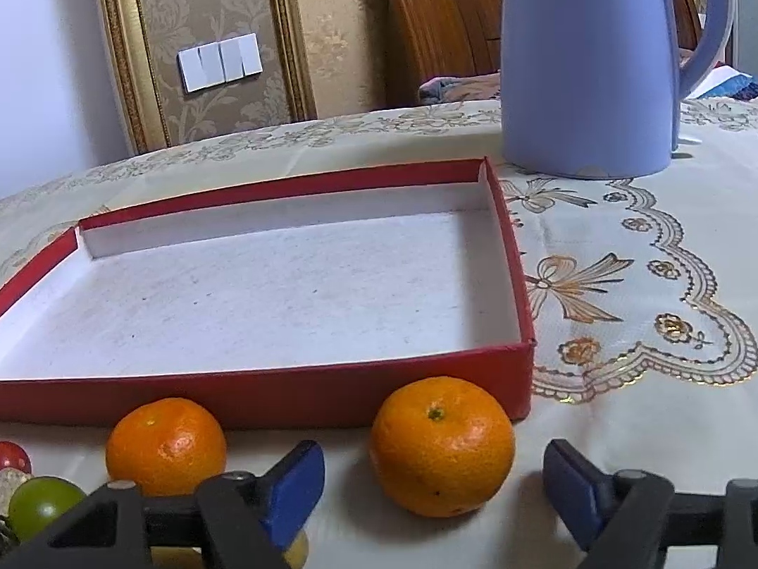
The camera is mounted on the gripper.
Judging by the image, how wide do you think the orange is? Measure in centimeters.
about 4.3 cm
